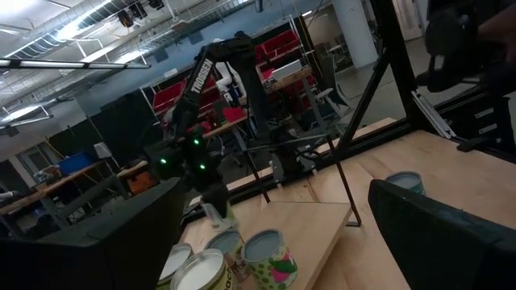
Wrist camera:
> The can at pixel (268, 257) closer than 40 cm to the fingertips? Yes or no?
yes
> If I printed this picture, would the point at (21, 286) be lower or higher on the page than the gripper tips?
lower
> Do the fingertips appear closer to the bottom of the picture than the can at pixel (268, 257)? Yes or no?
no
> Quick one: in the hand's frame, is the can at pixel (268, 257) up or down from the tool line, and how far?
20.2 cm down
